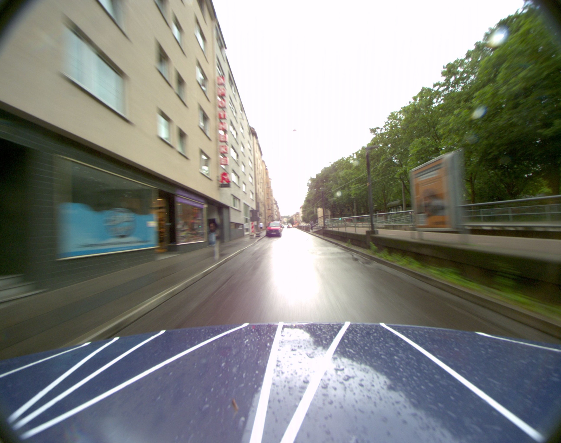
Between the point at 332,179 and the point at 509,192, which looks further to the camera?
the point at 332,179

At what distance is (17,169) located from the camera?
3920 millimetres

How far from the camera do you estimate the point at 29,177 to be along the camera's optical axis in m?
3.94

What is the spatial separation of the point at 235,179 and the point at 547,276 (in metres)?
21.9

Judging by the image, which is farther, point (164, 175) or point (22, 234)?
point (164, 175)

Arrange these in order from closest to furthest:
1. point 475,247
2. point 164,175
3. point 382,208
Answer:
point 475,247 → point 164,175 → point 382,208

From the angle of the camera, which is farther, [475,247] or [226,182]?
[226,182]

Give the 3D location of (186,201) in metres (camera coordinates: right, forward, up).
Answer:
(-4.96, 10.27, 1.13)

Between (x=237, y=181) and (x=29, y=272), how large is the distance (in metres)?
19.1

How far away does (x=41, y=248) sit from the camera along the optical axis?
4.06 meters

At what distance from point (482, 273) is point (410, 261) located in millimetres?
2254

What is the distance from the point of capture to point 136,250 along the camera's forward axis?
6.65 meters

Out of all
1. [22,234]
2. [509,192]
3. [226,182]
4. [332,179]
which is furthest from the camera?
[332,179]

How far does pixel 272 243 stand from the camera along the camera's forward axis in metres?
16.3

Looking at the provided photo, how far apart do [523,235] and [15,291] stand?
1898 centimetres

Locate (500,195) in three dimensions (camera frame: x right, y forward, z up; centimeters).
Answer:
(2751, 2470, 348)

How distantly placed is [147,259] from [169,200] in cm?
324

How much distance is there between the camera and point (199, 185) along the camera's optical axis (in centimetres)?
1124

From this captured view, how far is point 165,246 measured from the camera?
10952 mm

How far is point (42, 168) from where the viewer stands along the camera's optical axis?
13.6ft

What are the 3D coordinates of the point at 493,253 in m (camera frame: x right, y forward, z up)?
(5.39, 5.02, -0.76)

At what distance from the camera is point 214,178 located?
13704mm

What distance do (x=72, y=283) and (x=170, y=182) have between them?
16.0 feet
